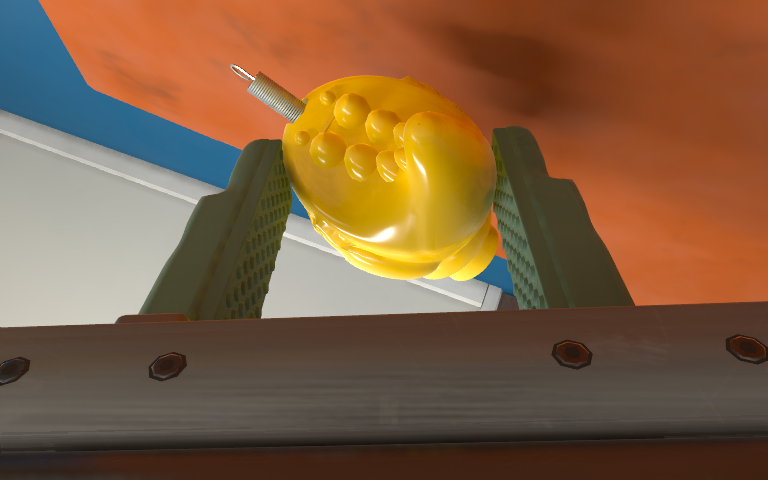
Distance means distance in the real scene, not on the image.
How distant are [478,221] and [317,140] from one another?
0.145 ft

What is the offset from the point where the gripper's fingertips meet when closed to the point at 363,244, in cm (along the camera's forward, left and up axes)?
(-1.5, 0.6, -2.2)

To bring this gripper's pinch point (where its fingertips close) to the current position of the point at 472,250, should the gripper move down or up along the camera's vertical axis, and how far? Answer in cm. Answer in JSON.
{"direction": "down", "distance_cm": 2.4}

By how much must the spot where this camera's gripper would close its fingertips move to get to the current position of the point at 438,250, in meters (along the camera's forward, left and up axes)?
(-0.018, -0.012, -0.024)

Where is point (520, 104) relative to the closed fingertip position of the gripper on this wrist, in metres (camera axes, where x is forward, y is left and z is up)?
(0.033, -0.045, 0.025)

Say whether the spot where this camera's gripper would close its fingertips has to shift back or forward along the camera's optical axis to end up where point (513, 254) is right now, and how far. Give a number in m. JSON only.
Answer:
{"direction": "back", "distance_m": 0.037}

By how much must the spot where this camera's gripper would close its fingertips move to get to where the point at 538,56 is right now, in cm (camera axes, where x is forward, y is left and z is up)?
(1.1, -4.5, 3.4)

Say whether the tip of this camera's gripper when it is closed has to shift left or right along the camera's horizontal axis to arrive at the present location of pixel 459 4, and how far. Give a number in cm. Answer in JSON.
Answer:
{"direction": "right", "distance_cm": 2.0}

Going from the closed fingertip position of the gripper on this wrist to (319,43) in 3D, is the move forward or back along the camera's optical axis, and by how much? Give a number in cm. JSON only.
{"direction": "forward", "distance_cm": 4.4}

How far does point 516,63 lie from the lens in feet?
0.589

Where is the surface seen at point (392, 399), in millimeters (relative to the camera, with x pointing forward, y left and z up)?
(67, -1, -18)

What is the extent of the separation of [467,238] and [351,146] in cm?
3.7

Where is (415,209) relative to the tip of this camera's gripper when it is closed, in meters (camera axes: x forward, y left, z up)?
(-0.034, -0.006, -0.014)

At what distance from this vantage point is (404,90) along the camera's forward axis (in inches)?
5.94

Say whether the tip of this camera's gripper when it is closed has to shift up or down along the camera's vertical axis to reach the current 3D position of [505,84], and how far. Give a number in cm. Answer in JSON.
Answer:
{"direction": "up", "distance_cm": 3.0}

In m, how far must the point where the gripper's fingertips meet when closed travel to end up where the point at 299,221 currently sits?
2.222

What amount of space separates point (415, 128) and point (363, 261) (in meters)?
0.053

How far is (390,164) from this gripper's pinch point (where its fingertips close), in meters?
0.031

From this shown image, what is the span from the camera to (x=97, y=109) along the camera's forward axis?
2163 millimetres

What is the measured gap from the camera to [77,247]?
2323 millimetres
